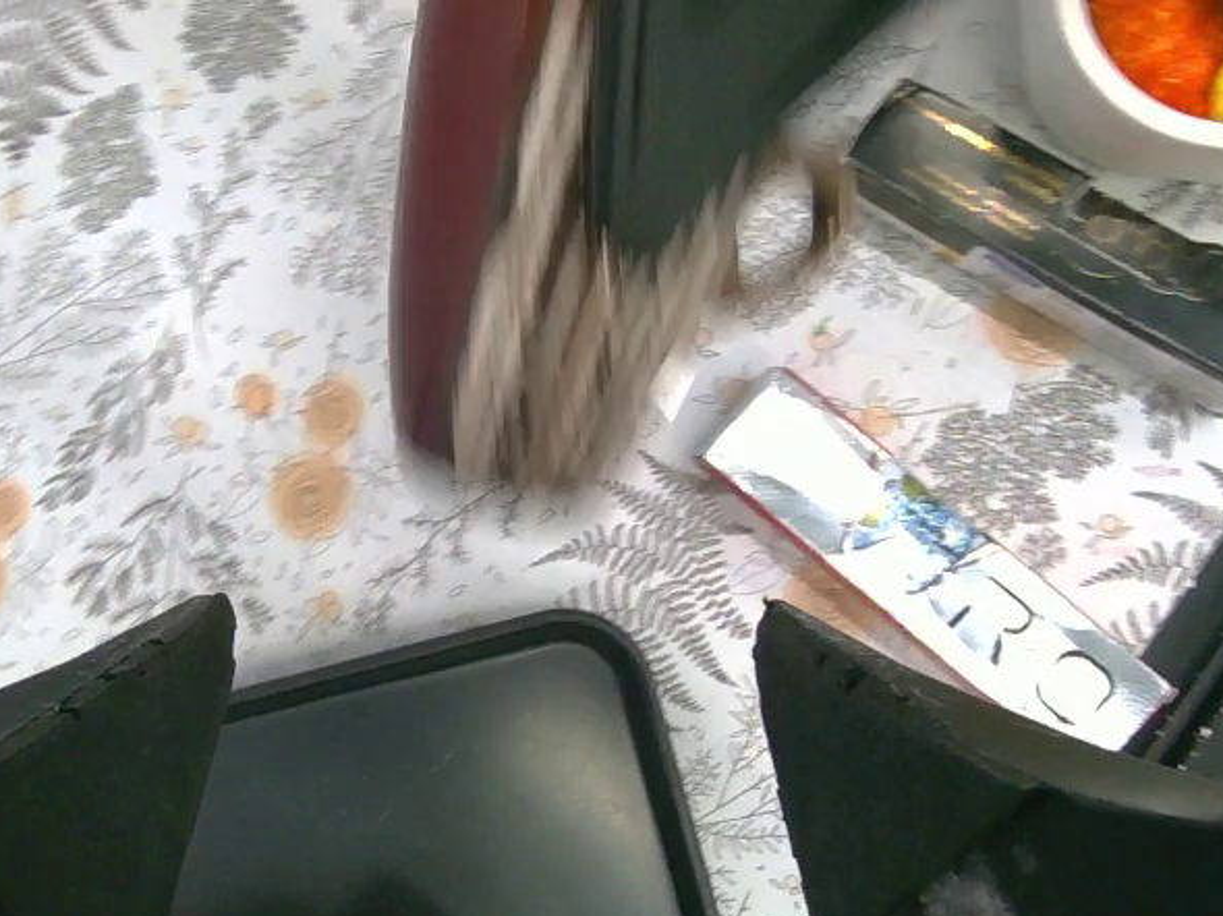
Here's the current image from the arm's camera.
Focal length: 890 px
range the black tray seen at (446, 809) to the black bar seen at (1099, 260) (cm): 35
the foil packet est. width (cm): 5
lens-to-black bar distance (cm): 33
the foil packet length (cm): 19
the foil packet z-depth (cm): 34
